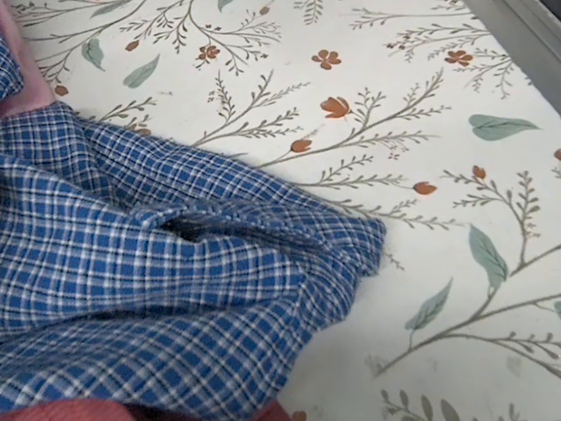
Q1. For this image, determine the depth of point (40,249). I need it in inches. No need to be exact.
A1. ~7 inches

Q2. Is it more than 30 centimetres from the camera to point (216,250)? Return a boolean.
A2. false

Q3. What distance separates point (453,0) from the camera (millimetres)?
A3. ~363 millimetres

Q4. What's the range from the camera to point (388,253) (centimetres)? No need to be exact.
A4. ~25 centimetres

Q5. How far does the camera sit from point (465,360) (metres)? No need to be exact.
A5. ~0.22 metres

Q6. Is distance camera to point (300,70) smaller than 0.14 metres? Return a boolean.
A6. false

